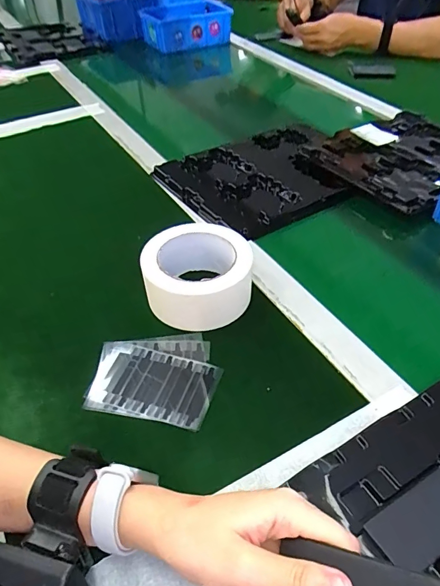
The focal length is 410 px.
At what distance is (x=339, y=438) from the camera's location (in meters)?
0.327

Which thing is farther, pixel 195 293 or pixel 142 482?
pixel 195 293

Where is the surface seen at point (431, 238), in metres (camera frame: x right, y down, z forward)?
(0.289, -0.069, 0.571)

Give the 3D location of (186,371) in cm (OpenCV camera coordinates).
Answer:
(-3.1, 7.7, 38.2)

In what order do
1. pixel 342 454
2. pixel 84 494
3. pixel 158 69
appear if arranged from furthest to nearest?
pixel 158 69 > pixel 342 454 > pixel 84 494

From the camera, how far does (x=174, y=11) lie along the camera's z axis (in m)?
1.131

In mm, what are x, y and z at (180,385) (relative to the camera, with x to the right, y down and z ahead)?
(-37, 88, 370)

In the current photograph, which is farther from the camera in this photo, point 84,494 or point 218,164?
point 218,164

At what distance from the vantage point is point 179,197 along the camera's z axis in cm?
61.3

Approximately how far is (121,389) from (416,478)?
25.7cm

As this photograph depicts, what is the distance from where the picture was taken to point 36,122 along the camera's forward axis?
0.818 metres

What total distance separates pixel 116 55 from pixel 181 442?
1046 mm

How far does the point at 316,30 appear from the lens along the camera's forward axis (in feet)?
3.533

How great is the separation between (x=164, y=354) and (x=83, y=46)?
1.016 m

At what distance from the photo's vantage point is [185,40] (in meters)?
1.175

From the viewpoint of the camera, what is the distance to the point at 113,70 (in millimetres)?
1110

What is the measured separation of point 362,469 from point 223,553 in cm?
14.9

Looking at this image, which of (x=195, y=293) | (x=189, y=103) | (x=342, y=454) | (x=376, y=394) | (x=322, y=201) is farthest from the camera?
(x=189, y=103)

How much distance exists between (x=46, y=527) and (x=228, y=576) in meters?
0.129

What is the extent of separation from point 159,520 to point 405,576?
129 millimetres

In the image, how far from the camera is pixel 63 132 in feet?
2.686

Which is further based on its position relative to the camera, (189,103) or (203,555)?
(189,103)

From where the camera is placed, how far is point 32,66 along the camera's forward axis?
0.989 metres
